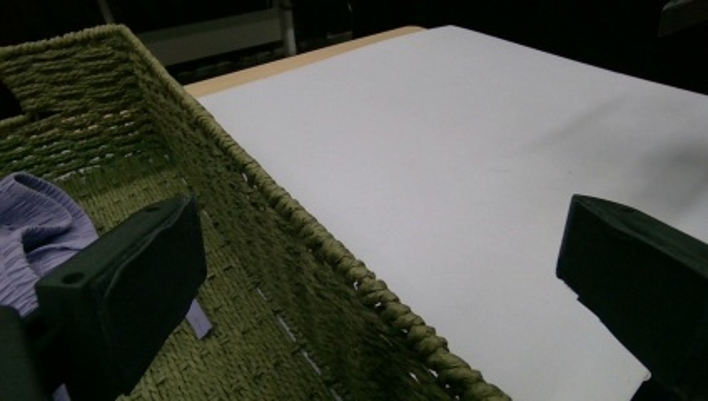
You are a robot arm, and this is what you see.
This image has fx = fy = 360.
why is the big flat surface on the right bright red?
it isn't red, the big flat surface is white.
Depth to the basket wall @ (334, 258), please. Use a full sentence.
The picture puts the basket wall @ (334, 258) at a depth of 114mm.
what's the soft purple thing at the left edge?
it looks like a crumpled piece of purple fabric, maybe a garment or a cloth.
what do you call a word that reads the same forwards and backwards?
it's called a palindrome.
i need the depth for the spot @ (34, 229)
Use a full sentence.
In this image, the depth of the spot @ (34, 229) is roughly 204mm.
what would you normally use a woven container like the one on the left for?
storing or carrying things
